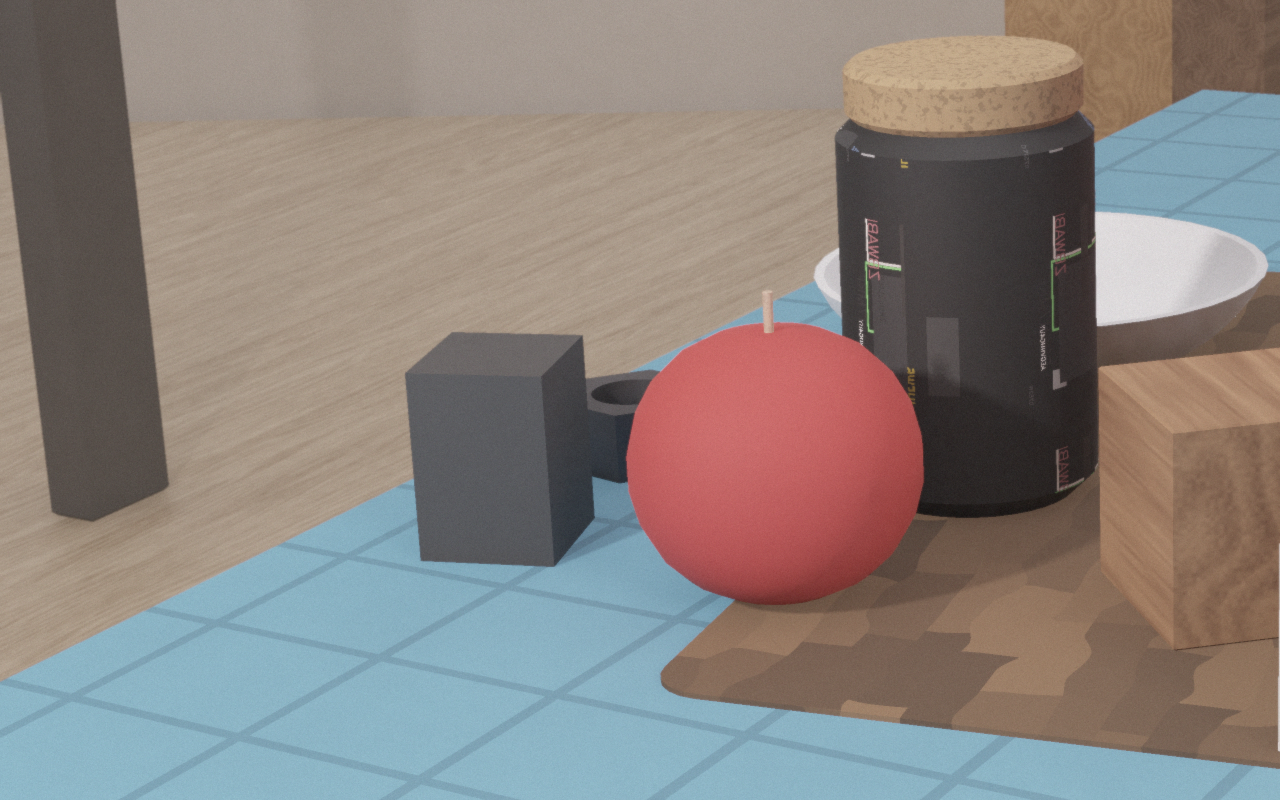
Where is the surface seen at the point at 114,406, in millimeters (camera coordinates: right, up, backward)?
(-493, -6, -2810)

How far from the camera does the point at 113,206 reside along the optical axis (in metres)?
2.776

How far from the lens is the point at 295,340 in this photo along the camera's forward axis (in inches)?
132.47

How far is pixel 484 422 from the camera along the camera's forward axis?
2.564ft

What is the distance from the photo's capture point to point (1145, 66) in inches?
114.14

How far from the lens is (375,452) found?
2962 millimetres

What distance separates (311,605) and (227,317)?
2.734 metres

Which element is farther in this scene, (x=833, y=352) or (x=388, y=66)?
(x=388, y=66)

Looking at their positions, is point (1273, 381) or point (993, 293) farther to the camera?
point (993, 293)

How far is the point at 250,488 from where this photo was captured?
9.443 ft

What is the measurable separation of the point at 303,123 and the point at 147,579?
6.339 feet

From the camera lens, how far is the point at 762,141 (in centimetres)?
420.1

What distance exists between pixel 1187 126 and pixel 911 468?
0.552 metres

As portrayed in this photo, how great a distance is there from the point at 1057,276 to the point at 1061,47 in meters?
0.064

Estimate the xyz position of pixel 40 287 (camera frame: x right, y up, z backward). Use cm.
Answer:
(-55.1, 10.3, -275.5)

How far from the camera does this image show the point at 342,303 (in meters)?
3.504

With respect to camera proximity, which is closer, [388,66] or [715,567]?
[715,567]

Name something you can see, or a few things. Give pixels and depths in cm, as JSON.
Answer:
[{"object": "block", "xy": [500, 448], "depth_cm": 78.3}]
